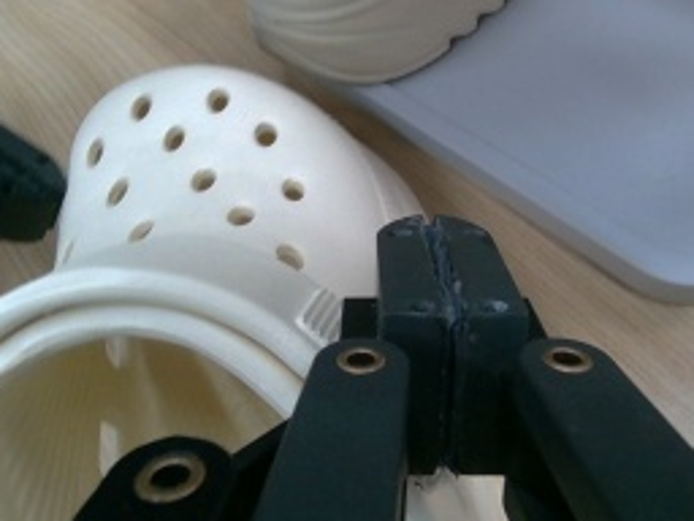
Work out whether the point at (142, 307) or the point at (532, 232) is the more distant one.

the point at (532, 232)

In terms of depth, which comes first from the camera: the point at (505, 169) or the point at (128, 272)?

the point at (128, 272)

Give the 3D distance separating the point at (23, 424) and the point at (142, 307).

approximately 2.2 in

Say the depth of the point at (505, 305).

approximately 3.1 in

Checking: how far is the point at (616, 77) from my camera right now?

approximately 7.9 in

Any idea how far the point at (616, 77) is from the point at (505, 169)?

approximately 2.1 in

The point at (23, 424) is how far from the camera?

approximately 5.1 in

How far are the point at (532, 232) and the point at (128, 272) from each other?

approximately 5.4 in

